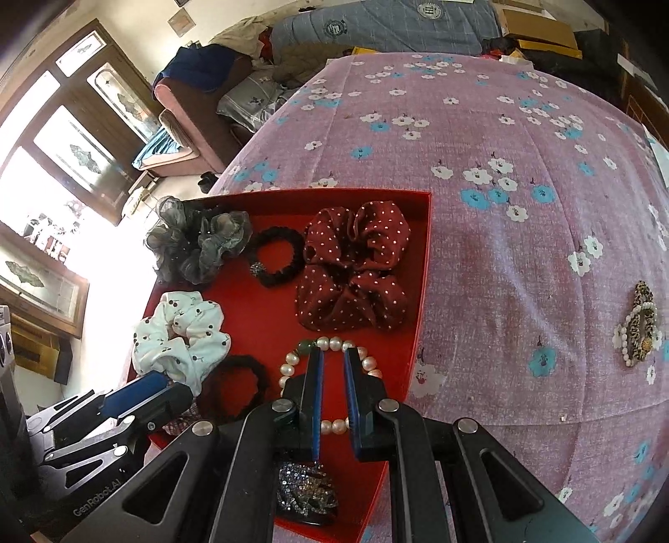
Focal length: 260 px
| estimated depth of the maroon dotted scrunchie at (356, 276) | 6.1 inches. |
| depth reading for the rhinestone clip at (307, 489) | 4.5 inches. |
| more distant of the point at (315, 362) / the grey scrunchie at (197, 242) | The grey scrunchie at (197, 242). |
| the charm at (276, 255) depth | 8.3 inches. |
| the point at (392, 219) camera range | 6.2 inches. |
